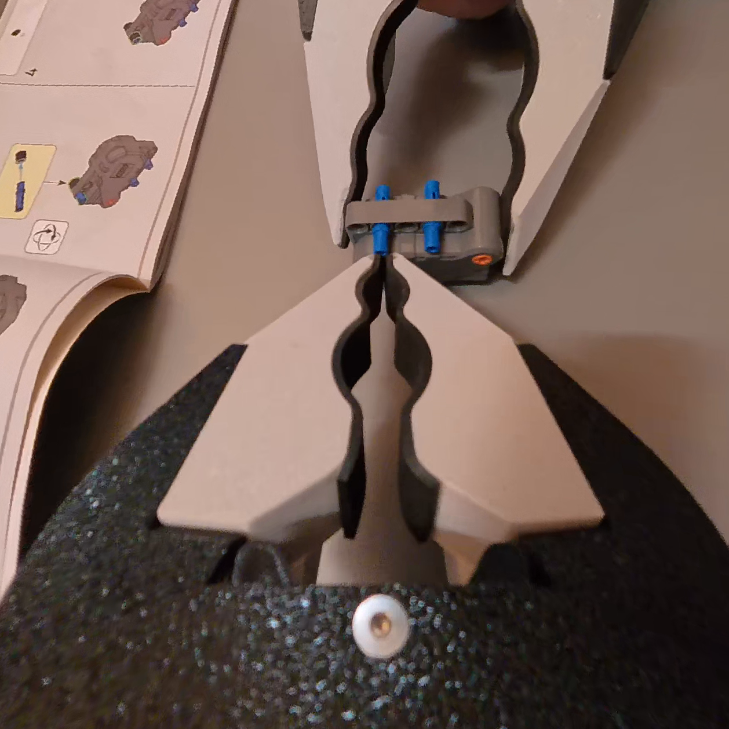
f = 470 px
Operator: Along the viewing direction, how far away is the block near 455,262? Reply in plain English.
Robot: I'd say 149 millimeters.
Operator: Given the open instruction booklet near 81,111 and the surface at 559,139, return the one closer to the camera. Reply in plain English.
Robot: It's the surface at 559,139.
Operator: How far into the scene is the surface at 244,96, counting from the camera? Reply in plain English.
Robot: I'd estimate 206 millimeters.
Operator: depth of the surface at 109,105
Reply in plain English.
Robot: The surface at 109,105 sits about 214 millimeters away.
